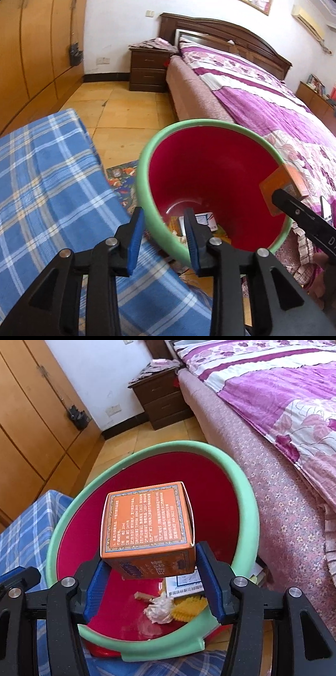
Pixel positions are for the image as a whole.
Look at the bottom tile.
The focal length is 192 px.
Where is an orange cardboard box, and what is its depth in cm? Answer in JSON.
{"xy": [147, 521], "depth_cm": 10.0}
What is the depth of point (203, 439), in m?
1.344
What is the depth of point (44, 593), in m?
0.066
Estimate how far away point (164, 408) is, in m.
1.641
